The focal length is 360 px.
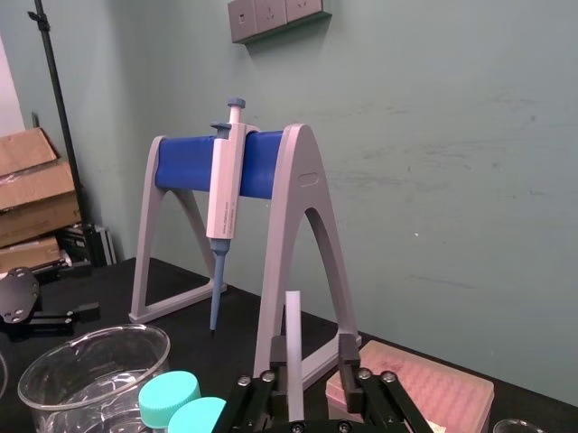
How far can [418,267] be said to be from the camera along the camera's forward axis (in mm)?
697

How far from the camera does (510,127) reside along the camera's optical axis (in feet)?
1.780

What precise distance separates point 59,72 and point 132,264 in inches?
53.41

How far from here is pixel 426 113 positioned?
61.8 cm

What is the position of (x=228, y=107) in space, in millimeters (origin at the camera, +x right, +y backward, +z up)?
(-171, -942, 304)

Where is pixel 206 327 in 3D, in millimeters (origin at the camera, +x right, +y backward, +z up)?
(-124, -511, -153)

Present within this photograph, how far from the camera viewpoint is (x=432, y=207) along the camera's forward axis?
25.67 inches

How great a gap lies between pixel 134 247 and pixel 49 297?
3.051ft

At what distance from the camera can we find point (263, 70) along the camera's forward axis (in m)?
0.834

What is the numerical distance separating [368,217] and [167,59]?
79.2cm

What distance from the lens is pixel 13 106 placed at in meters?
2.185

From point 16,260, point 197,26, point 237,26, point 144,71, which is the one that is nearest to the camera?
point 237,26

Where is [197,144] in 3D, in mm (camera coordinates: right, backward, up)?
(-120, -448, 98)

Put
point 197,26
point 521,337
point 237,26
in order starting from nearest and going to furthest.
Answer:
1. point 521,337
2. point 237,26
3. point 197,26

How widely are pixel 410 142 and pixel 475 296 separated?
30.2 centimetres

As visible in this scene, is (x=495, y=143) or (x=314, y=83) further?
(x=314, y=83)

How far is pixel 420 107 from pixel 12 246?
5.692 ft

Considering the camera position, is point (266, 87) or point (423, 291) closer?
point (423, 291)

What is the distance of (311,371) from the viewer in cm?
37.9

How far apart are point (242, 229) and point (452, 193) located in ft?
1.847

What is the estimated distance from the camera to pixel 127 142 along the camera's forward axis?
1355 mm

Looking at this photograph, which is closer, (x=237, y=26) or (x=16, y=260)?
(x=237, y=26)

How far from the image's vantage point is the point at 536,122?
0.521 meters
